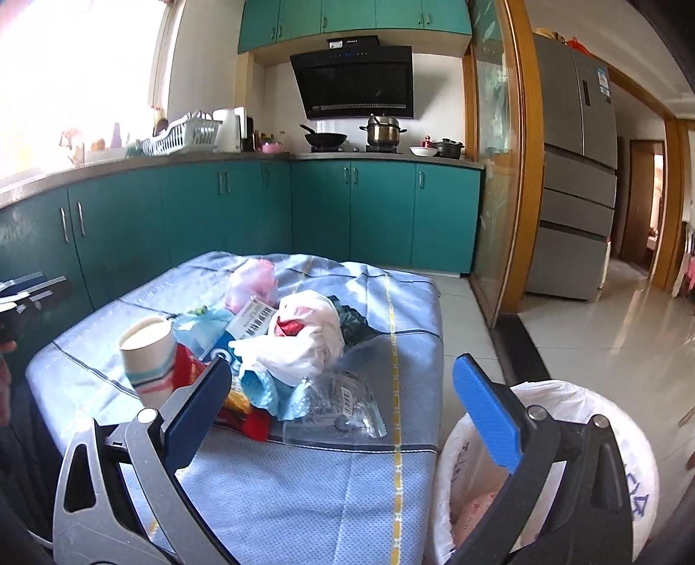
the crumpled white plastic bag located at [304, 339] or the surface at [427, 119] in front: crumpled white plastic bag located at [304, 339]
the blue cloth located at [304, 487] z distance from camera (m): 0.14
the surface at [484, 278] depth (from camera) (m): 1.40
distance from the crumpled white plastic bag located at [304, 339] to the blue cloth located at [304, 487] (m): 0.11
Distance (the surface at [484, 278], the surface at [431, 266]) (m): 0.42
proximity winner the surface at [333, 182] vs the surface at [272, 430]: surface at [272, 430]
